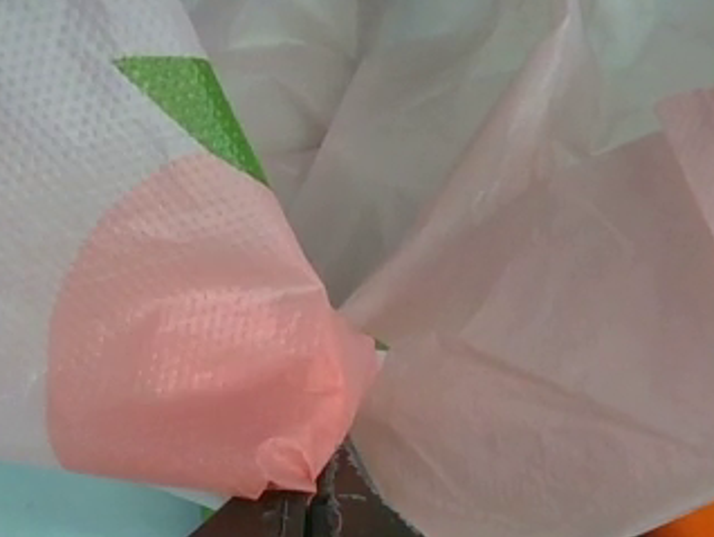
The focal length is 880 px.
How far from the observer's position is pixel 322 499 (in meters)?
0.106

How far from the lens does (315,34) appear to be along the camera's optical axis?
258 millimetres

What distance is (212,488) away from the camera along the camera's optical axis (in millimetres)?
112

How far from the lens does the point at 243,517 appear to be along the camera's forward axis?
98mm

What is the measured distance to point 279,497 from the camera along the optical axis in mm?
106

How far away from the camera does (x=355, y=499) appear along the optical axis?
10.5 cm

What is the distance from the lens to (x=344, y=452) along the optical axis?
0.414 feet

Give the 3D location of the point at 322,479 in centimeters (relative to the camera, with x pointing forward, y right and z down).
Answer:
(11.3, -0.5, 2.8)

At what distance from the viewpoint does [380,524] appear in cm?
9.7

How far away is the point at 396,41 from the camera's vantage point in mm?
256
